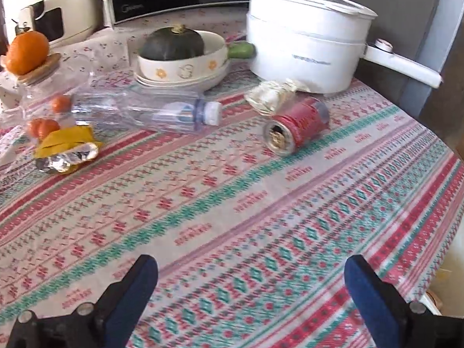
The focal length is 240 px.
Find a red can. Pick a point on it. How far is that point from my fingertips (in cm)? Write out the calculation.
Where the fingertips would meet: pixel (249, 254), depth: about 13.1 cm
Red can: pixel (290, 130), depth: about 26.5 cm
Forward = object depth - fingertip depth = 26.5 - 13.1 = 13.4 cm
Right of the fingertips: about 4.5 cm
Down from the fingertips: about -10.4 cm
Straight-line distance = sqrt(forward^2 + right^2 + down^2) = sqrt(13.4^2 + 4.5^2 + (-10.4)^2) = 17.5 cm
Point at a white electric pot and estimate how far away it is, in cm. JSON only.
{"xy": [307, 34], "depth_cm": 29.9}
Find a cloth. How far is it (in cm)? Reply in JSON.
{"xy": [250, 328], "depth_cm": 18.1}
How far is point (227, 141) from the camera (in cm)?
30.9
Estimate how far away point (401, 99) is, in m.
0.516
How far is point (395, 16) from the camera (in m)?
0.401
